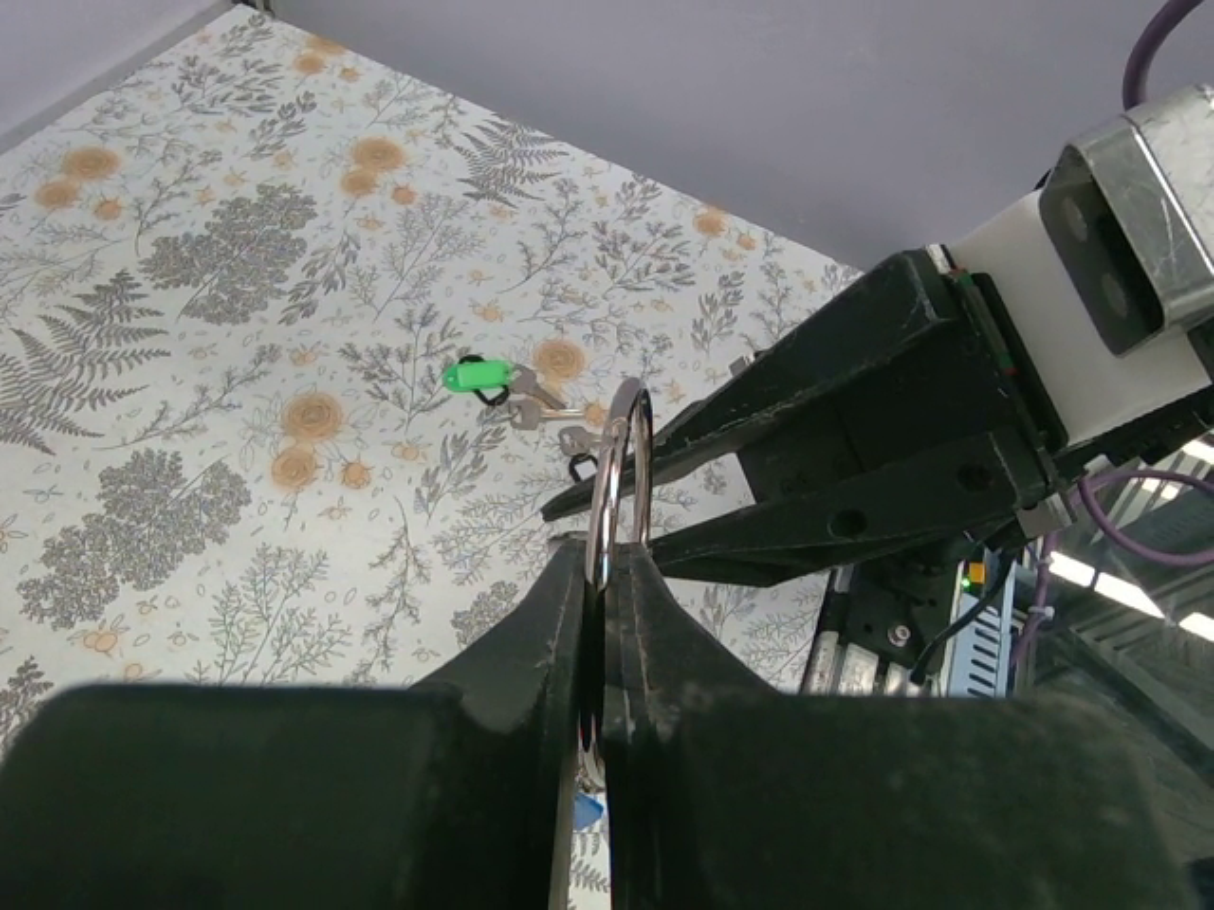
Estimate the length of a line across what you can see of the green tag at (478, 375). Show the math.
Real size ≈ 5.1 cm
Edges: (444, 379), (514, 372)
Size in the image = √((514 - 444)² + (379 - 372)²) = 70 px
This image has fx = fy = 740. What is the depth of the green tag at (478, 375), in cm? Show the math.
Distance = focal length × real size / size in the image = 740 × 5.1 / 70 = 53.9 cm
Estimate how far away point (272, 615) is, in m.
0.43
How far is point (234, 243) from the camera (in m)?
0.56
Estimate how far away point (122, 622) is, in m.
0.41
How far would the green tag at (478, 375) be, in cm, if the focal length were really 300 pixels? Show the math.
Distance = focal length × real size / size in the image = 300 × 5.1 / 70 = 21.9 cm
